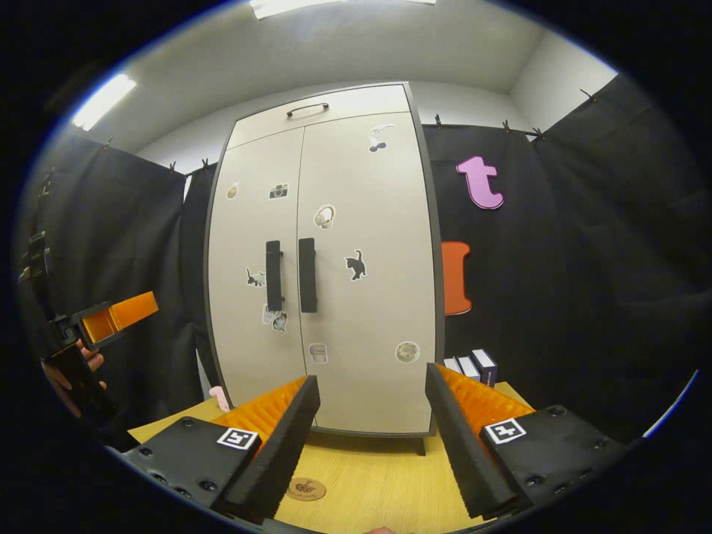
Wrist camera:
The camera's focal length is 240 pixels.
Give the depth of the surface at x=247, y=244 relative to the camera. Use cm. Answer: 48.6 centimeters
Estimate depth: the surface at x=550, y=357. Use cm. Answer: 74.4 centimeters
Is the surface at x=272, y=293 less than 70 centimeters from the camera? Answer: Yes
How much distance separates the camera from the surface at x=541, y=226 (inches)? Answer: 31.9 inches
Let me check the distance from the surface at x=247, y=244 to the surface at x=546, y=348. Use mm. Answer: 1230 millimeters
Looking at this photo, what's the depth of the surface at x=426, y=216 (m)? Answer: 0.416 meters
